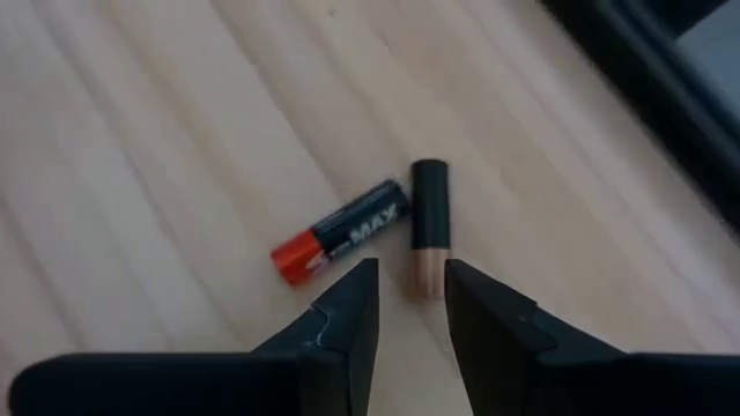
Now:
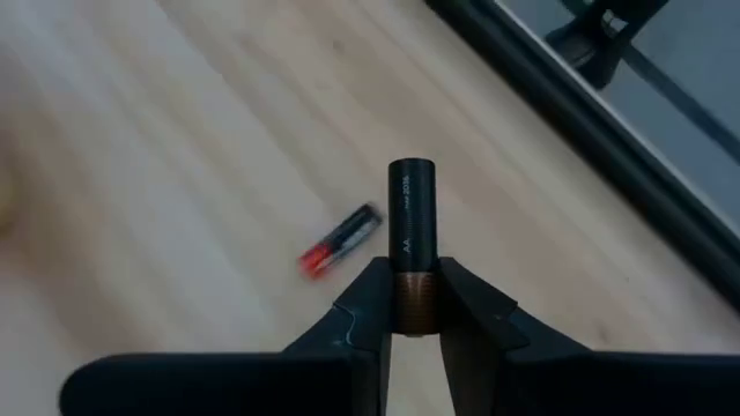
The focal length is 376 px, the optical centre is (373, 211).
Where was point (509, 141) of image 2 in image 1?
[574, 127]
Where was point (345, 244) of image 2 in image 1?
[346, 238]
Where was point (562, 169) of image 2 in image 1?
[639, 172]
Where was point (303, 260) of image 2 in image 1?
[274, 257]
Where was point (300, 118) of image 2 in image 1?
[297, 56]
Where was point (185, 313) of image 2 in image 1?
[80, 320]
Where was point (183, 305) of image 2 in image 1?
[79, 307]
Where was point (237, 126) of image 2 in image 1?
[205, 53]
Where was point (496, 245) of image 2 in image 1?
[553, 264]
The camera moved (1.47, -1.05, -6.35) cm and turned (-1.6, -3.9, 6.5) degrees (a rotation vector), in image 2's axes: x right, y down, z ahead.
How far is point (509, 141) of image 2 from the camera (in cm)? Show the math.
Match in image 1: (574, 127)
Lens distortion: small
With the camera's turn undone = (574, 127) rotated by (1.6, 3.9, -6.5) degrees = (598, 88)
Parallax in x = 598 - 509 = 89 px
Pixels from centre = 598 - 373 = 225 px
Depth = (focal length * move right - pixels from centre * move ahead) / parallax = (376 * 1.47 - 225 * (-6.35)) / 89 = (552.72 - (-1428.75)) / 89 = 1981.47 / 89 = 22.3 cm
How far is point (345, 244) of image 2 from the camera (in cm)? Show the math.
Match in image 1: (346, 238)
Lens distortion: small
With the camera's turn undone = (346, 238) rotated by (1.6, 3.9, -6.5) degrees = (374, 229)
Parallax in x = 374 - 345 = 29 px
Pixels from centre = 374 - 373 = 1 px
Depth = (focal length * move right - pixels from centre * move ahead) / parallax = (376 * 1.47 - 1 * (-6.35)) / 29 = (552.72 - (-6.35)) / 29 = 559.07 / 29 = 19.3 cm
